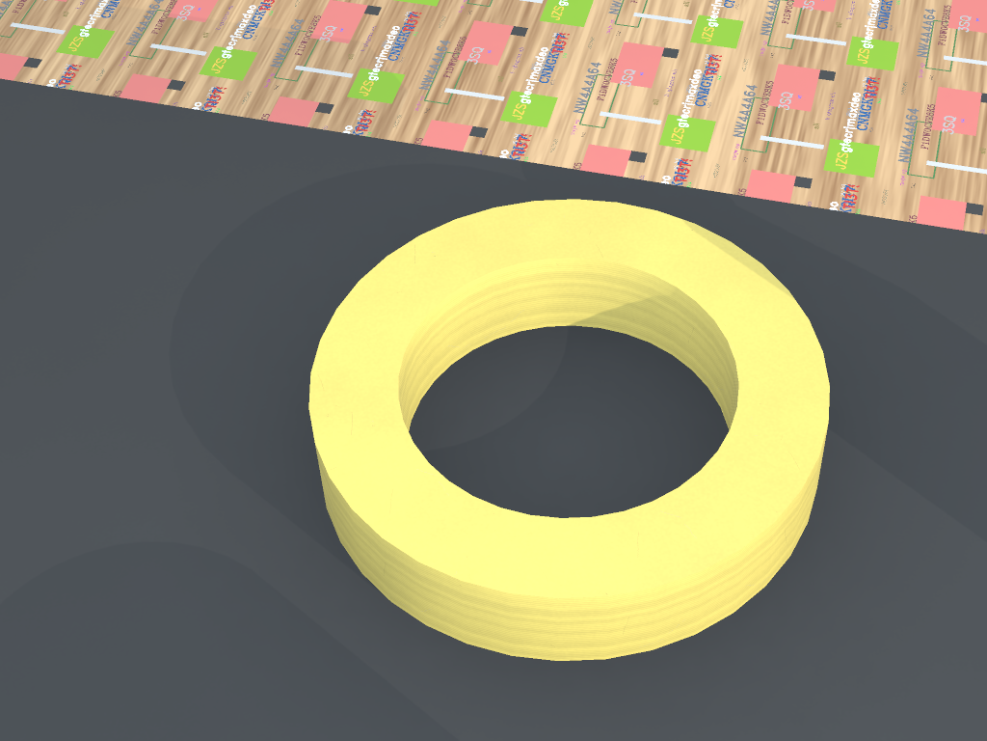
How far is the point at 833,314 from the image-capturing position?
1.441 ft

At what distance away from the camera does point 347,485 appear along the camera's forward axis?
0.379 meters

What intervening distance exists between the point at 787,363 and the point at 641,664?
0.076 meters

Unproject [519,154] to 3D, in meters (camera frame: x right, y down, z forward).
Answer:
(0.024, -0.198, 1.634)

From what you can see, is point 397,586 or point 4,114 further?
point 4,114

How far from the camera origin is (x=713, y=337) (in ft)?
1.347

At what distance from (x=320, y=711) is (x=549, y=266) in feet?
0.394

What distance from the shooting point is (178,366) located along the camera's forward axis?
435 mm

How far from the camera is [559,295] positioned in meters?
0.431

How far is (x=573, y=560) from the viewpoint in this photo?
14.37 inches

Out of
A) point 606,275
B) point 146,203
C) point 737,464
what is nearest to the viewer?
point 737,464

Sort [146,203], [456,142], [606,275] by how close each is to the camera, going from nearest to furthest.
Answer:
[606,275], [146,203], [456,142]

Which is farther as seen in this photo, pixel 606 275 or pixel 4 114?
pixel 4 114

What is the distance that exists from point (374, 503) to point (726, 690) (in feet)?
0.274

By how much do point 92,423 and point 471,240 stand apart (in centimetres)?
10.1

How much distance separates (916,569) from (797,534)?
27mm

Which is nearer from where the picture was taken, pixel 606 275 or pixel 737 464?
pixel 737 464

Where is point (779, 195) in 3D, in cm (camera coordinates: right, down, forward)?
(25.6, -15.7, 158.8)

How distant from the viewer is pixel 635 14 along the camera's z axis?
176.2 centimetres

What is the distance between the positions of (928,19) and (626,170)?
1.208 feet

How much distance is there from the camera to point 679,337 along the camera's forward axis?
0.425 meters

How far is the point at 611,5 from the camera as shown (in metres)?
1.773

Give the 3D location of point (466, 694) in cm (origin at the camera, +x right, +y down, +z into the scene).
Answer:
(-0.6, 6.8, 37.3)
